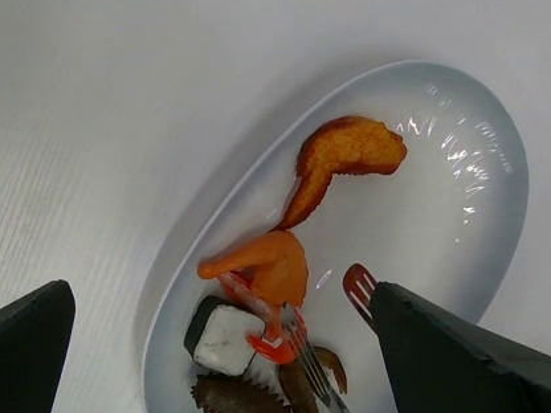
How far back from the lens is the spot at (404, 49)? Estimated at 14.4 in.
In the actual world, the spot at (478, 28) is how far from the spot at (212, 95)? approx 7.8 in
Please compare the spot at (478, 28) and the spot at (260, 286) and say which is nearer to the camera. The spot at (260, 286) is nearer.
